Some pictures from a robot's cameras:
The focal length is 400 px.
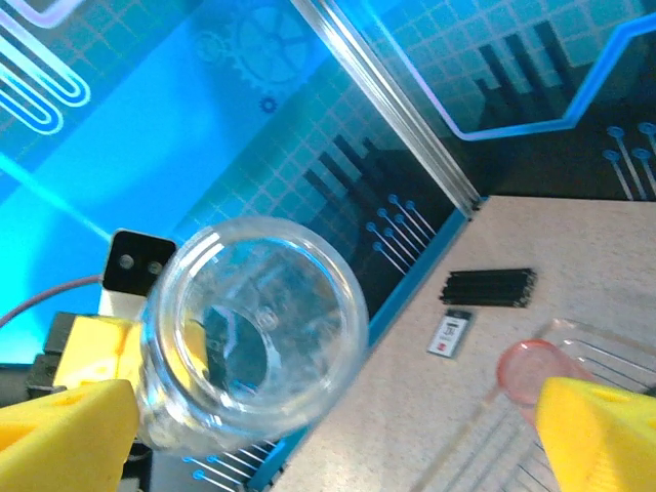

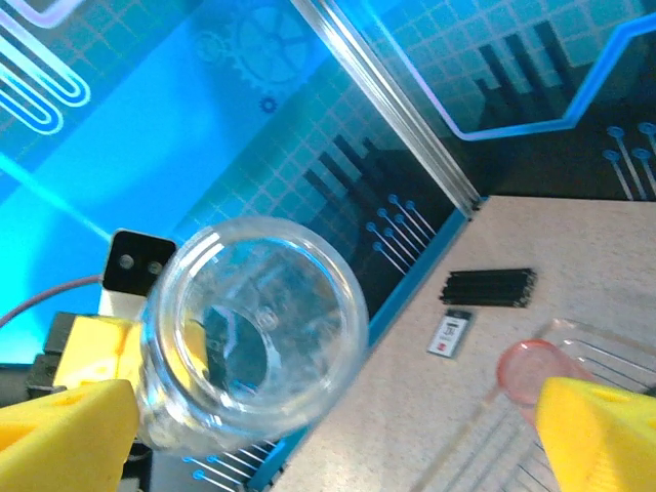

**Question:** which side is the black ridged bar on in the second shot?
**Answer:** right

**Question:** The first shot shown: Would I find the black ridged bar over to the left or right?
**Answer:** right

